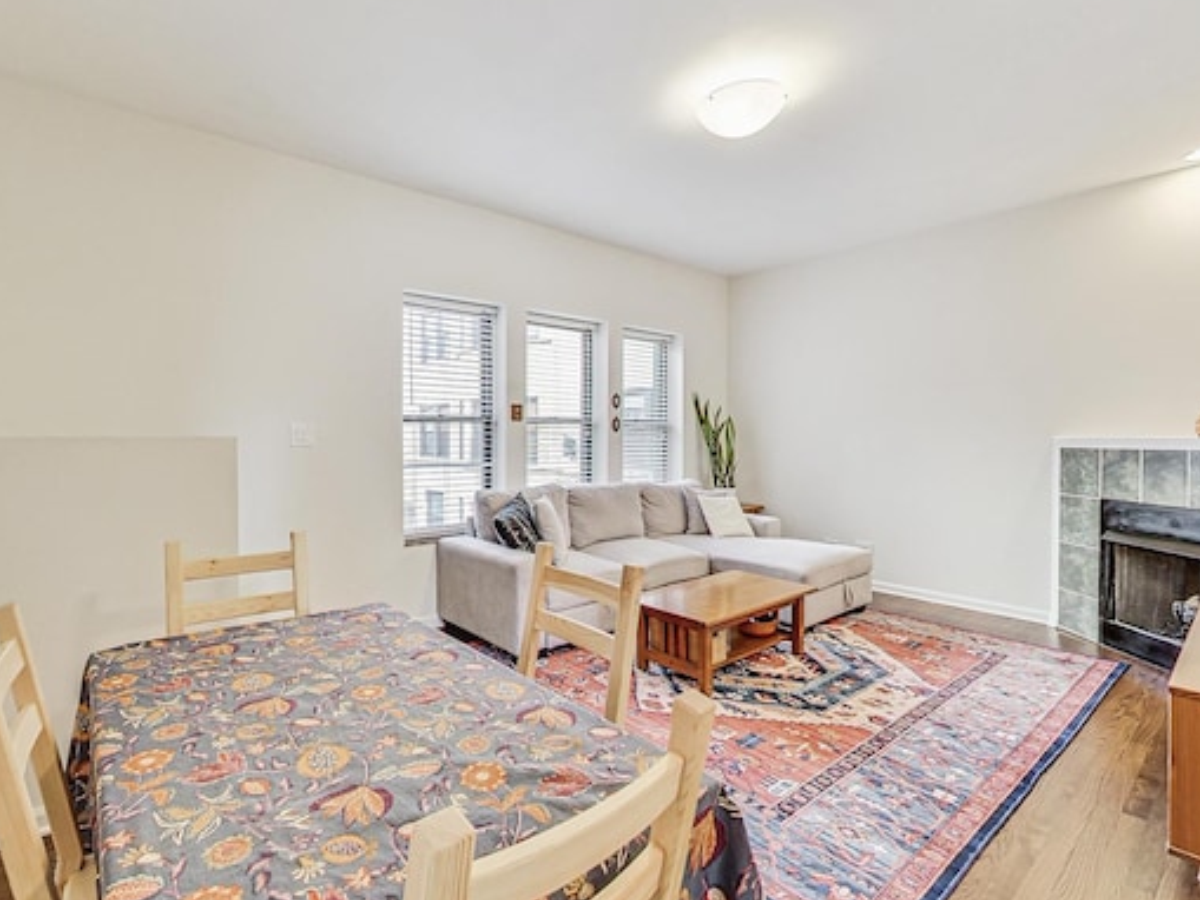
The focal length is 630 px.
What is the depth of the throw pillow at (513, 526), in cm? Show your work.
Edges: (504, 503), (533, 551)
Physical span ~ 32.2 cm
Span in pixels = sqrt((533 - 504)**2 + (551 - 503)**2) = 56 px
Distance = focal length * physical span / span in pixels = 630 * 32.2 / 56 = 362.2 cm
